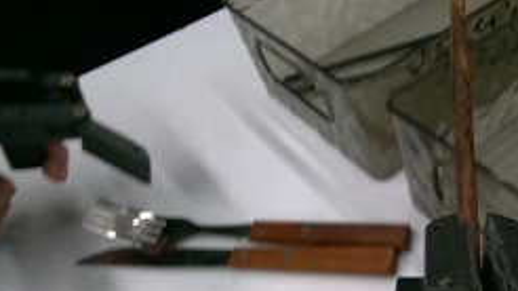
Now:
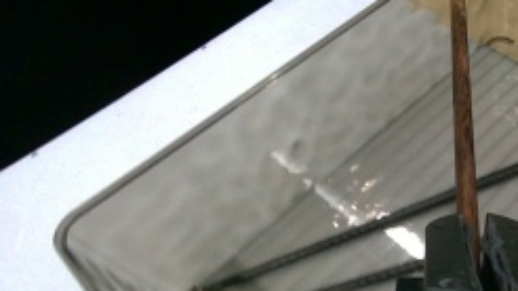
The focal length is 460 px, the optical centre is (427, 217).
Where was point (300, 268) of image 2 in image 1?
[343, 72]
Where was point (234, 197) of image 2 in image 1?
[309, 23]
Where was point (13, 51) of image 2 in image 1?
out of view
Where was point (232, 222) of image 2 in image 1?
[306, 42]
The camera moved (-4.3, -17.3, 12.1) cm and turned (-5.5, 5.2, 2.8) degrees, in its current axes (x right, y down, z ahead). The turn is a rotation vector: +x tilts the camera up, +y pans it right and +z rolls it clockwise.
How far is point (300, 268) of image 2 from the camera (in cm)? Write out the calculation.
Same point in image 1: (343, 72)
Lens distortion: small
Without the rotation = (343, 72) rotated by (5.5, -5.2, -2.8) degrees = (287, 24)
Shift in y = 24 - 268 = -244 px
Pixels from centre = 24 - 217 = -193 px
Depth = (focal length * move down - pixels from centre * move ahead) / shift = (460 * (-17.3) - (-193) * 12.1) / (-244) = (-7958 - (-2335.3)) / (-244) = -5622.7 / (-244) = 23.0 cm
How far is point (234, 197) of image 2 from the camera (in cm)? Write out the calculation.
Same point in image 1: (309, 23)
Lens distortion: small
Without the rotation = (309, 23) rotated by (5.5, -5.2, -2.8) degrees = (245, -31)
Shift in y = -31 - 197 = -228 px
Pixels from centre = -31 - 217 = -248 px
Depth = (focal length * move down - pixels from centre * move ahead) / shift = (460 * (-17.3) - (-248) * 12.1) / (-228) = (-7958 - (-3000.8)) / (-228) = -4957.2 / (-228) = 21.7 cm
